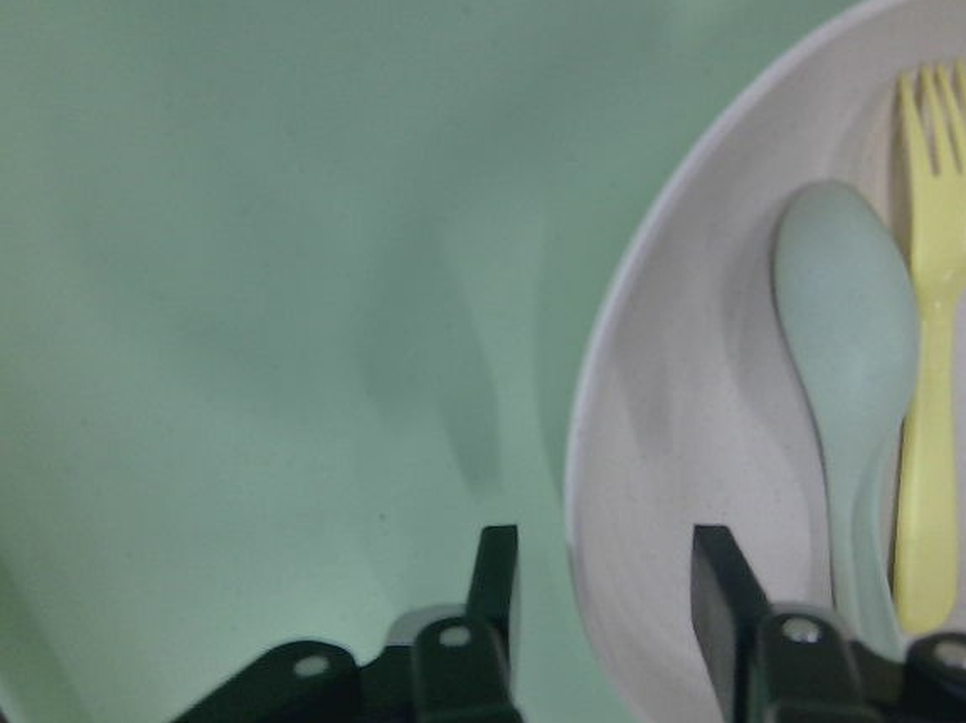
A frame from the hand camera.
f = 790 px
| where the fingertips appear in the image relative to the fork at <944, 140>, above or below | below |
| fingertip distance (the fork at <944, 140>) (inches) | 4.8 |
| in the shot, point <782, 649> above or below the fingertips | below |
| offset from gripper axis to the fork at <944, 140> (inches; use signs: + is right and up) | 3.0, 3.5 |
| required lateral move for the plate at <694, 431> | right |
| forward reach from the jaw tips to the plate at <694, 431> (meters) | 0.036 |
